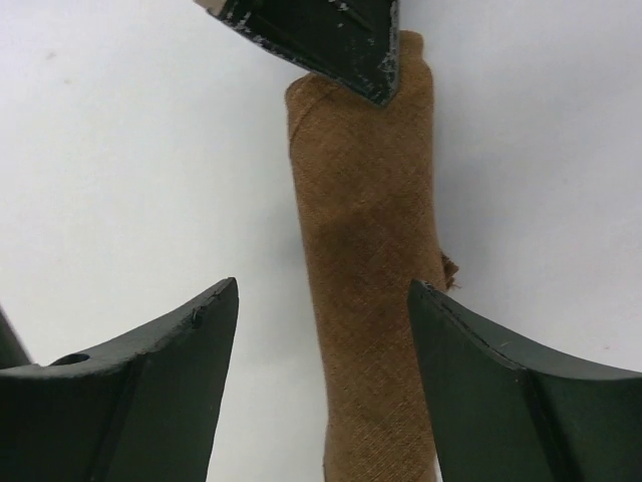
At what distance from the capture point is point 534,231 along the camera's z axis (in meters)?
0.213

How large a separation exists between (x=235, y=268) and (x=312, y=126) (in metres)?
0.092

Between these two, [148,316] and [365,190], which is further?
[148,316]

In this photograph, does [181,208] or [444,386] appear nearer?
[444,386]

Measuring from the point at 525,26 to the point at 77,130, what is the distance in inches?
9.77

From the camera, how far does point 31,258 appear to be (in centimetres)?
22.2

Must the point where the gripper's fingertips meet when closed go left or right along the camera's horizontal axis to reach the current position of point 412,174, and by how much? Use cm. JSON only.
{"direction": "right", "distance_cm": 4.2}

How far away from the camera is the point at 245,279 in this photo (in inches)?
8.73

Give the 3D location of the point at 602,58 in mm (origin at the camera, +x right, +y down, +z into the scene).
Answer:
(148, -96, 203)

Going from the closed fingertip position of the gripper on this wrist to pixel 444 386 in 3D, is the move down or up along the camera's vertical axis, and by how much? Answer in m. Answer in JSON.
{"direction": "down", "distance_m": 0.022}

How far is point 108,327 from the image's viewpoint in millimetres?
224

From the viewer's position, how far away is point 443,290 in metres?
0.185

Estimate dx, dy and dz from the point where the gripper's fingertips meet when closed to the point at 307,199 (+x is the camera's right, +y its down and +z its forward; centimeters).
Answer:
(-0.5, -3.6, 2.6)

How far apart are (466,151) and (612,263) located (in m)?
0.101

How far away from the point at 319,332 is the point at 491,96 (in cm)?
15.3

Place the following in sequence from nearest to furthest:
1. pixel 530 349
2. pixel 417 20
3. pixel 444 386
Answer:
pixel 530 349 < pixel 444 386 < pixel 417 20

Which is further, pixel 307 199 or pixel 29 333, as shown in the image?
pixel 29 333

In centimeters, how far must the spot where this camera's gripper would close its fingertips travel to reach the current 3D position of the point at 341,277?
2.7

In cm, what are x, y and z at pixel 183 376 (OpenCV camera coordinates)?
(-3.3, 3.2, 9.4)

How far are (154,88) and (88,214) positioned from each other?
7.9 cm

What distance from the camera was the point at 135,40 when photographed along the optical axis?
21.4cm

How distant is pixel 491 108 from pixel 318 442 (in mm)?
211

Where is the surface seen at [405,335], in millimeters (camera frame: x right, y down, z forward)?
(37, 41, 171)

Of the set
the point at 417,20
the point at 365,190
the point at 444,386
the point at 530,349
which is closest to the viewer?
the point at 530,349

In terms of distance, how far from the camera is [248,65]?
0.211 m

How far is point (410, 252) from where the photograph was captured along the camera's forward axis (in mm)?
172

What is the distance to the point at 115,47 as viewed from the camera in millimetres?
215
